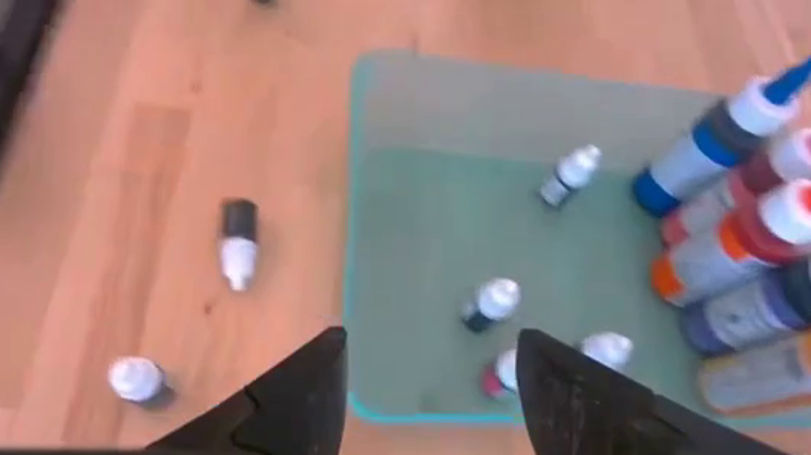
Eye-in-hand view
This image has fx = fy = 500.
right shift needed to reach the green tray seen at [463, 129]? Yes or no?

Yes.

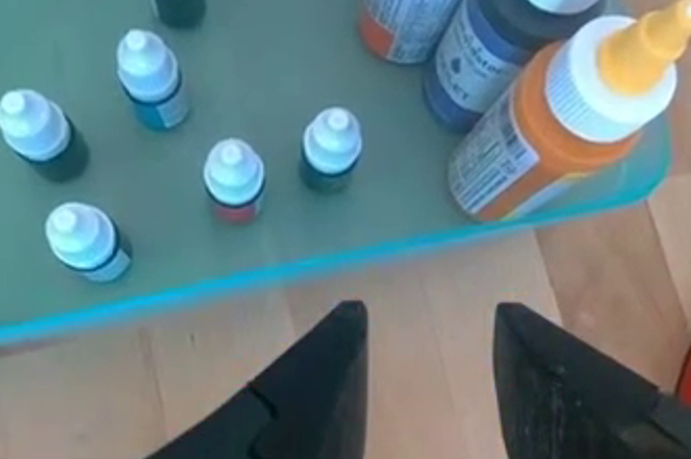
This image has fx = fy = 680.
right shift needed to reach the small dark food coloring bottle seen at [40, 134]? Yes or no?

No.

